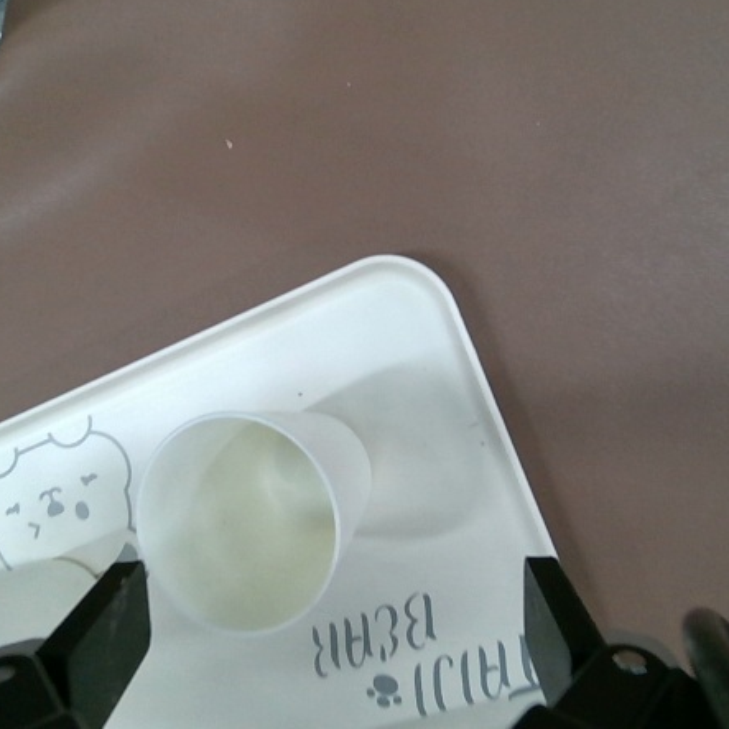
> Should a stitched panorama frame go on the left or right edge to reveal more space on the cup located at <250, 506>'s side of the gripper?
left
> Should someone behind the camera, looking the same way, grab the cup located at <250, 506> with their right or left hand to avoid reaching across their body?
left
